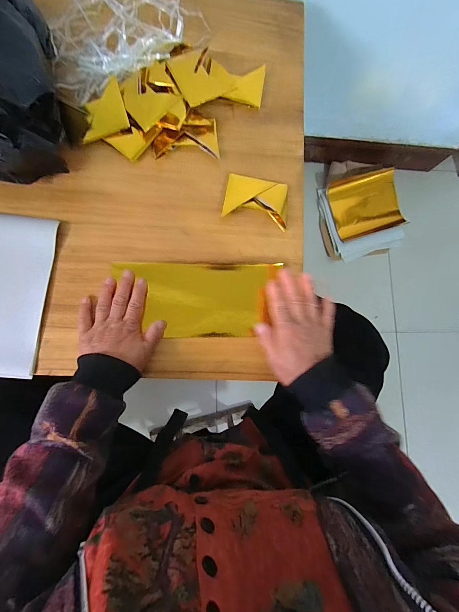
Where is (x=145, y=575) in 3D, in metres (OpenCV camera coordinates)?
(-0.055, 0.178, 0.186)

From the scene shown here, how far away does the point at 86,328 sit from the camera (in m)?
0.38

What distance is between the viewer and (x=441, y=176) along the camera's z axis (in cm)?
105.0

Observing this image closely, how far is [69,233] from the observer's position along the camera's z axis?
1.323ft

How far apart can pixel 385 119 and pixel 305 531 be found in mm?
1001

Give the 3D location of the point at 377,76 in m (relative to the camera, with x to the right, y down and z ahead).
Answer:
(0.385, -0.597, 0.730)

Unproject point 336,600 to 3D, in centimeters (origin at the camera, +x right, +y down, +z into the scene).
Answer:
(6.7, 18.3, 17.5)

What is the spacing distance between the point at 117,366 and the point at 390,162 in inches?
41.37

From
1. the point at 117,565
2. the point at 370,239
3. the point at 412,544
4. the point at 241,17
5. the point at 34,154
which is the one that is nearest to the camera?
the point at 117,565

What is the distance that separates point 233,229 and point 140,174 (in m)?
0.17

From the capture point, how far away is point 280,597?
0.588 feet

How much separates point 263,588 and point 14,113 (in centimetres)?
54.5

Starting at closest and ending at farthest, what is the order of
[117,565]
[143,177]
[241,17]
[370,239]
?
1. [117,565]
2. [143,177]
3. [241,17]
4. [370,239]

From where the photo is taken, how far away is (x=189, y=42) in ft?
1.47

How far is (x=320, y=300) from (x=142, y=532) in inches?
12.28

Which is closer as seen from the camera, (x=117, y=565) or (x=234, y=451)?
(x=117, y=565)

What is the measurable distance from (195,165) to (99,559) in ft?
1.53

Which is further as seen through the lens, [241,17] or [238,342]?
[241,17]

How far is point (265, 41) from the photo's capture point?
48.1cm

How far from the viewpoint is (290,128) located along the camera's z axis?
46.2 cm

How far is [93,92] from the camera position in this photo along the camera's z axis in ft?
1.39

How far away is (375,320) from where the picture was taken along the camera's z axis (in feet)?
3.01
